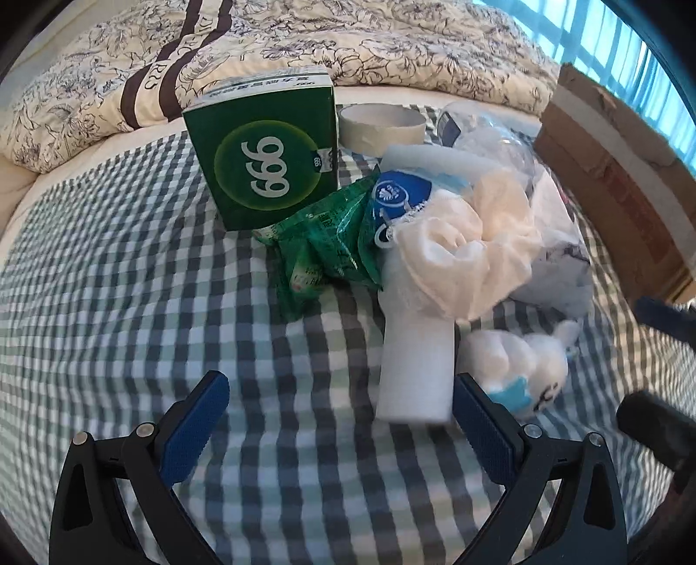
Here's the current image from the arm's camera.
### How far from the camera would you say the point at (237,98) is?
About 9.2 centimeters

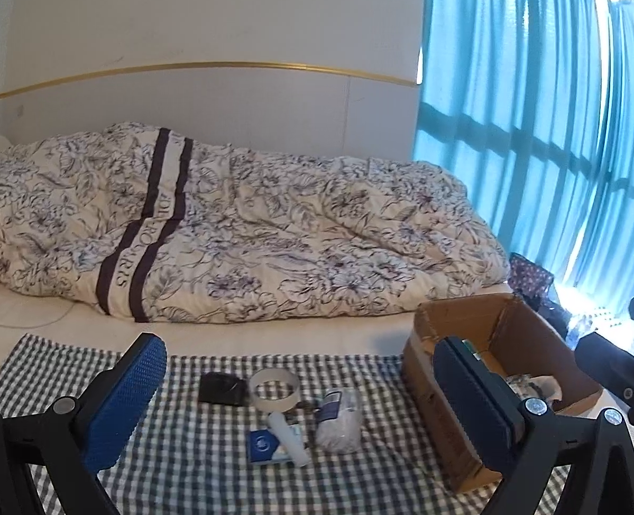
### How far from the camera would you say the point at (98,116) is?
About 108.3 centimeters

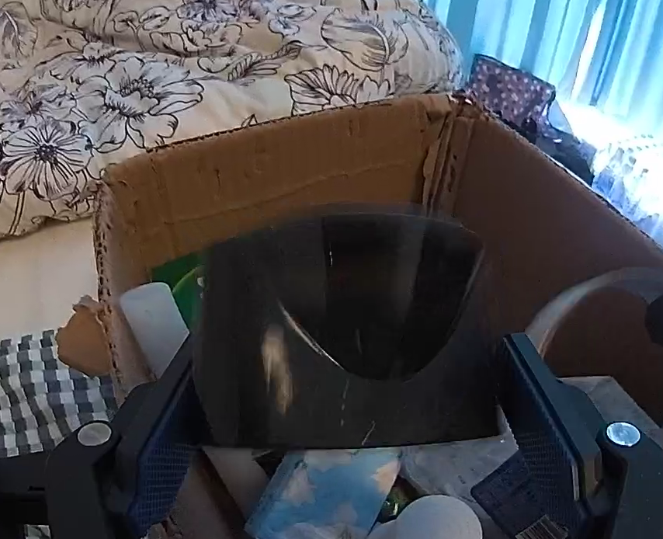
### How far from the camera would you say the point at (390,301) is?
About 9.2 centimeters

